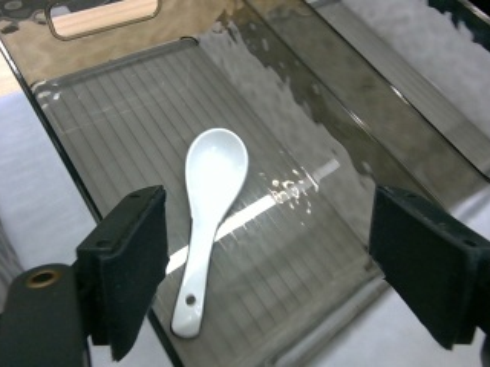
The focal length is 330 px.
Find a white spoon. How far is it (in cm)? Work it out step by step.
Location: (218, 156)
Edges: (171, 322), (226, 130)
Span in pixels = √((226 - 171)² + (322 - 130)²) = 200 px
Real span ≈ 12.9 cm
Distance from the camera = focal length × real span / span in pixels = 330 × 12.9 / 200 = 21.3 cm
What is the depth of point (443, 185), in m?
0.219
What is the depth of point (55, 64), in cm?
25.4
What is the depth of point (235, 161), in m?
0.232
